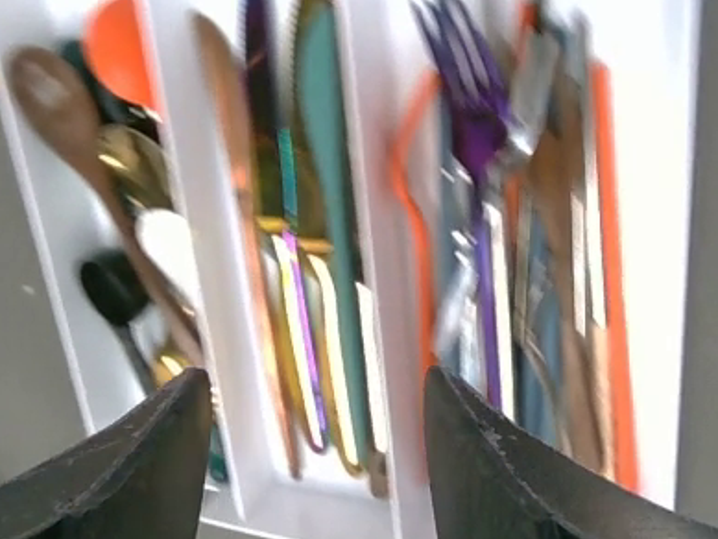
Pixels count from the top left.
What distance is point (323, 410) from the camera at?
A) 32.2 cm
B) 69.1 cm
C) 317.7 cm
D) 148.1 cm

A

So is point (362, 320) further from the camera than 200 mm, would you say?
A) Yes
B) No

A

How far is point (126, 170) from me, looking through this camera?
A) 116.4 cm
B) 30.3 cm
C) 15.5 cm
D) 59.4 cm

B

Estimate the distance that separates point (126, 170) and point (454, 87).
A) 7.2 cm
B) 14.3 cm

B

